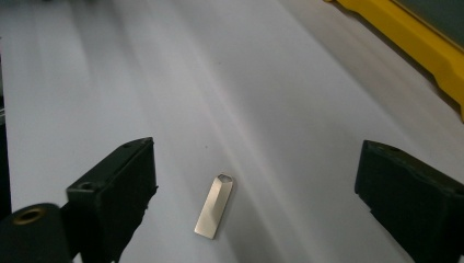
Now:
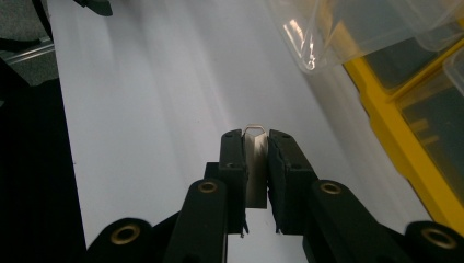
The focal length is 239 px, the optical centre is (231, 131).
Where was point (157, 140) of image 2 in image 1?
hidden
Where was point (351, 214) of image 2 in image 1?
on the gripper
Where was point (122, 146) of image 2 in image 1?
hidden
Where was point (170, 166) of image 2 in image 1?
[170, 222]
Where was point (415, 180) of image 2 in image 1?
out of view
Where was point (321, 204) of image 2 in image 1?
on the gripper
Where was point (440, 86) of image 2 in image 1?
out of view
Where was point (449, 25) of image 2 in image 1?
out of view
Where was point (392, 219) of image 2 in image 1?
out of view
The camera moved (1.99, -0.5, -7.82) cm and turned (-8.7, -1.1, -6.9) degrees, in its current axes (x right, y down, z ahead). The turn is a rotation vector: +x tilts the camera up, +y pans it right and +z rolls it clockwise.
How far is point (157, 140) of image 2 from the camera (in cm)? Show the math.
Match in image 1: hidden, so can't triangulate
Depth ≈ 23.9 cm
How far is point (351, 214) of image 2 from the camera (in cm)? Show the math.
Match in image 1: it moves with the camera, so can't triangulate
Depth ≈ 5.6 cm
